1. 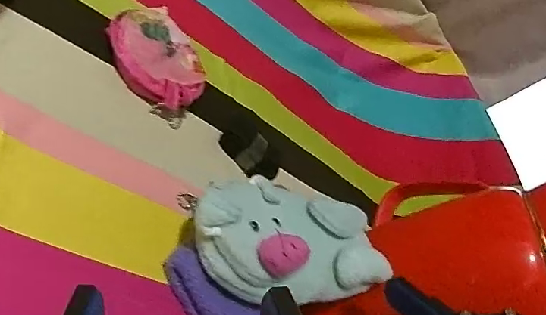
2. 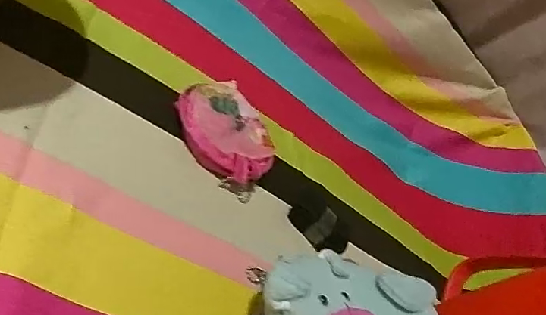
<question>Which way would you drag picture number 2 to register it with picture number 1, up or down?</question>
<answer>up</answer>
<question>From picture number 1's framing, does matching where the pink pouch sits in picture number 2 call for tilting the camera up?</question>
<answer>yes</answer>
